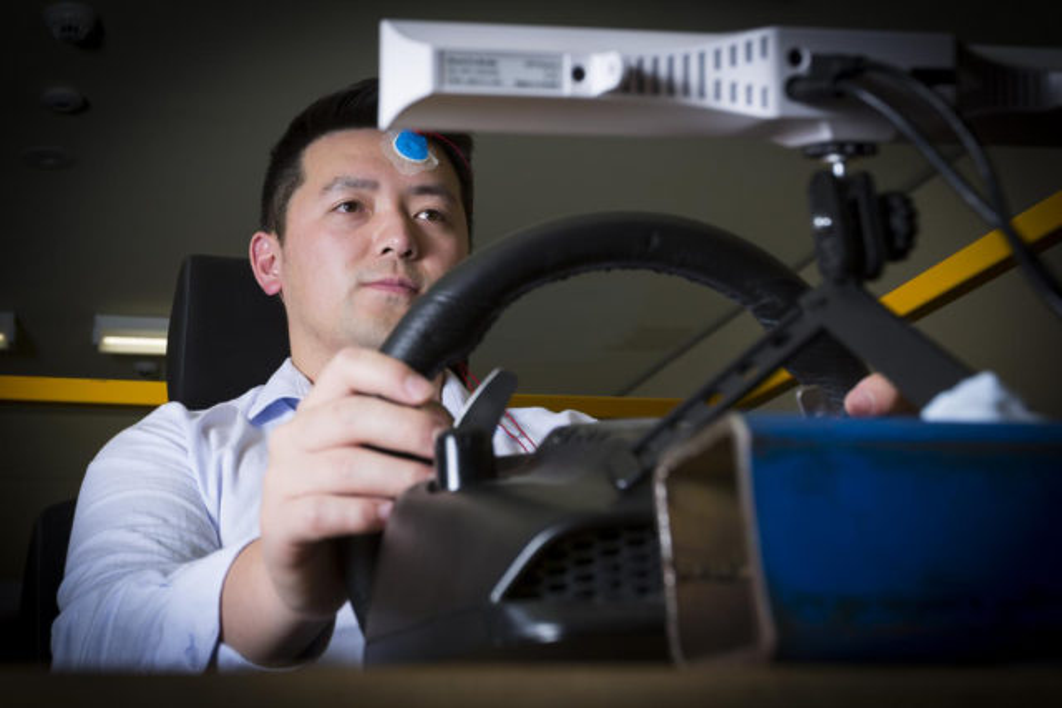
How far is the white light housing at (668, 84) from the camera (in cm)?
34.3
